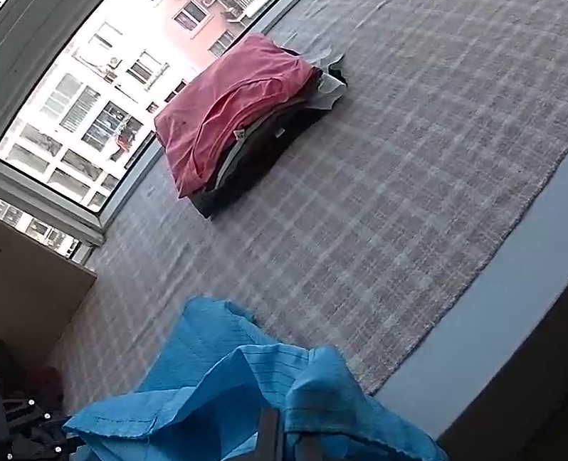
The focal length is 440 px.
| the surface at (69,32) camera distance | 64.2 cm |
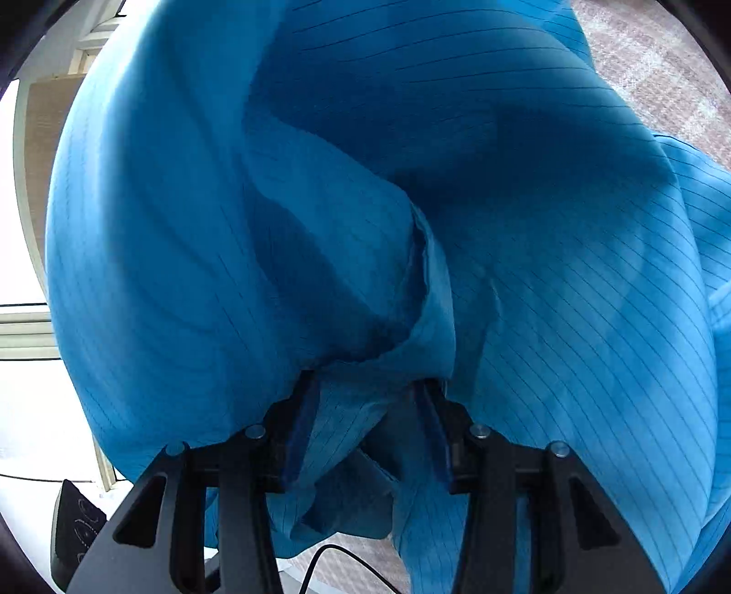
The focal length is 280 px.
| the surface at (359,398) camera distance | 12.7 cm |
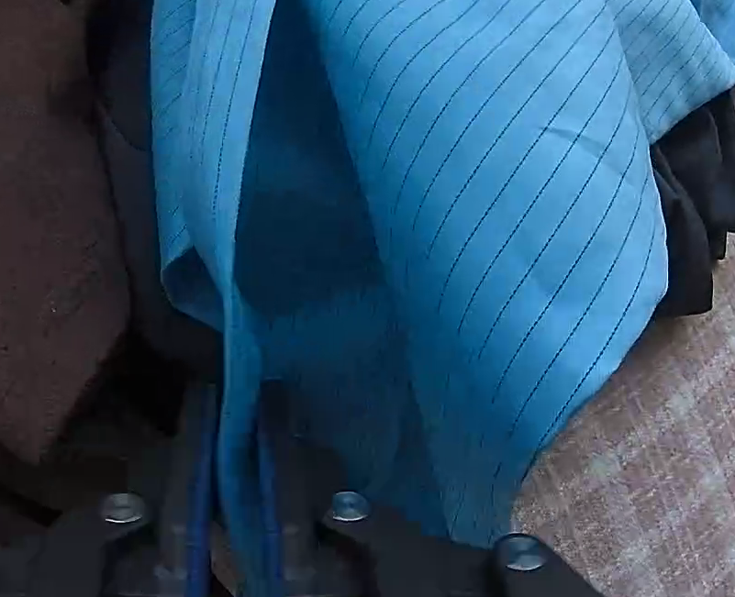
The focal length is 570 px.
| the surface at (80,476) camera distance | 11.0 cm |
